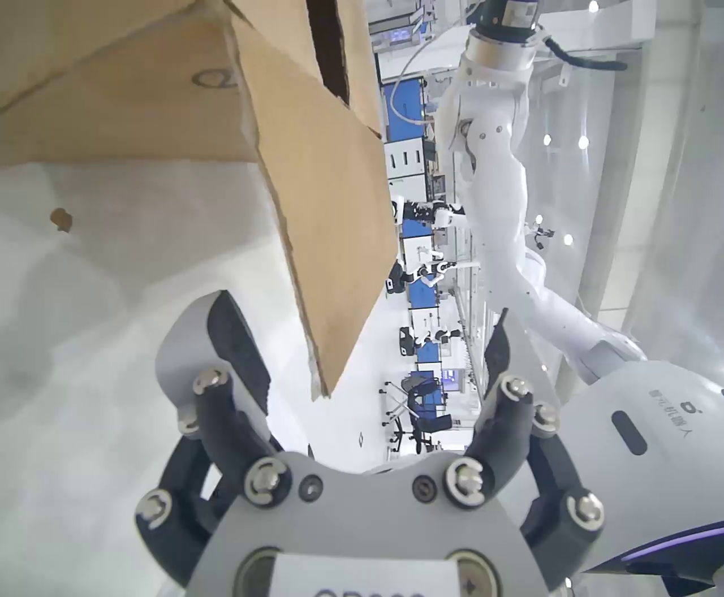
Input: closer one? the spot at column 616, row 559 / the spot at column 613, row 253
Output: The spot at column 616, row 559
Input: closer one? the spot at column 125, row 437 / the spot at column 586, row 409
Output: The spot at column 125, row 437
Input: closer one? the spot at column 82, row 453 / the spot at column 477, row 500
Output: The spot at column 477, row 500
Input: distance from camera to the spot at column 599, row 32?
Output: 3.610 m
